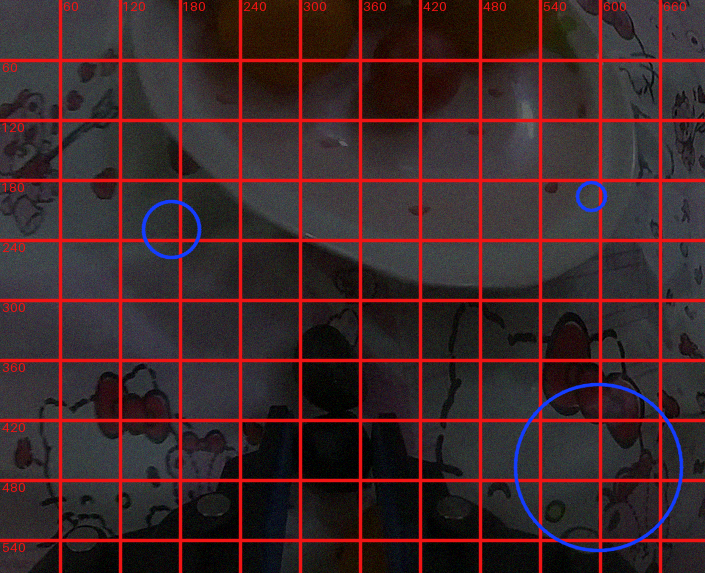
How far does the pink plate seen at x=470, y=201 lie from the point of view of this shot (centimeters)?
14.6 centimetres.
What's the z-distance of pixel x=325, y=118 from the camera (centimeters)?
14.2 centimetres.
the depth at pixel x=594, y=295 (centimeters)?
15.4 centimetres.
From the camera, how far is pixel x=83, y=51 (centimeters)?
11.5 centimetres.
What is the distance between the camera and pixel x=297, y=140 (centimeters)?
13.6 centimetres.
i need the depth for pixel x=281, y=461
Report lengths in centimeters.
9.3 centimetres.
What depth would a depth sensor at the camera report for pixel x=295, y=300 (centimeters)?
12.9 centimetres.
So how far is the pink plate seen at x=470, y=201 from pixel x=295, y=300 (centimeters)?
6.9 centimetres.
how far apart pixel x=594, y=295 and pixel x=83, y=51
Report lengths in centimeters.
21.1 centimetres.
